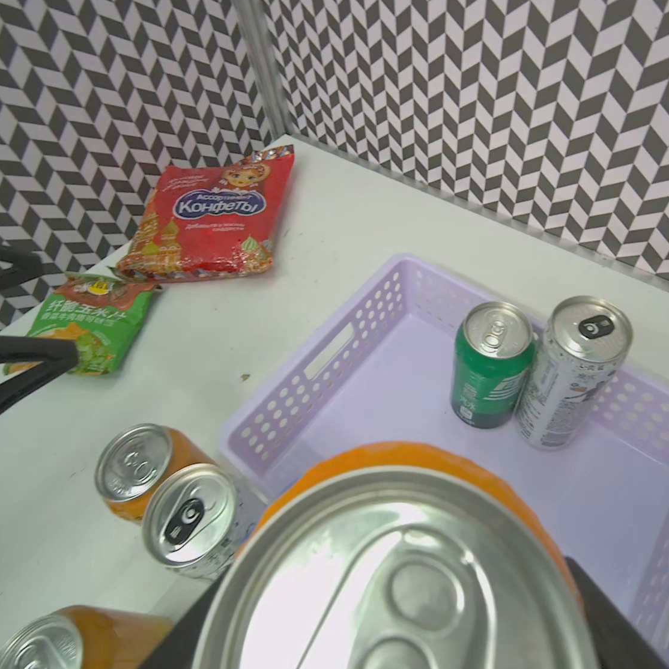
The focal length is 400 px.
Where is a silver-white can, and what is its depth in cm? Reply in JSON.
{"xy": [587, 340], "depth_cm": 27.4}
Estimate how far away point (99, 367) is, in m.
0.444
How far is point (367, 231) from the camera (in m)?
0.570
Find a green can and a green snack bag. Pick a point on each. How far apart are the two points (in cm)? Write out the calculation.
Green can: at (495, 348), depth ≈ 31.2 cm
Green snack bag: at (94, 310), depth ≈ 47.9 cm
Offset in the image plane ≈ 43.1 cm
Depth offset = 47.9 − 31.2 = 16.7 cm
Total distance = √(offset in the image plane² + depth offset²) = √(43.1² + 16.7²) = 46.2 cm
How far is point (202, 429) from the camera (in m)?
0.421
